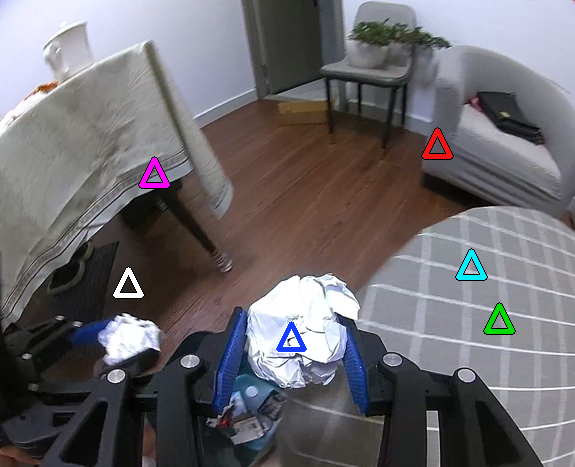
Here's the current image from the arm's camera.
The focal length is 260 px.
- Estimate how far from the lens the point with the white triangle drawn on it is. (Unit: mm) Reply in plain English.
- About 861 mm from the camera.
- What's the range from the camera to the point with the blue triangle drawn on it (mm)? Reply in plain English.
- The camera is 95 mm from the point with the blue triangle drawn on it.
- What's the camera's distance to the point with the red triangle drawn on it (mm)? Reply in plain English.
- The point with the red triangle drawn on it sits about 817 mm away.
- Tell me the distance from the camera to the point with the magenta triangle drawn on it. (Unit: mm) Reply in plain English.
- That's 439 mm.
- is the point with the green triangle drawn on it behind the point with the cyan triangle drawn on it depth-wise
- Nope
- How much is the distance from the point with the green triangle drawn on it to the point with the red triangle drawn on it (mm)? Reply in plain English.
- 887 mm or so.
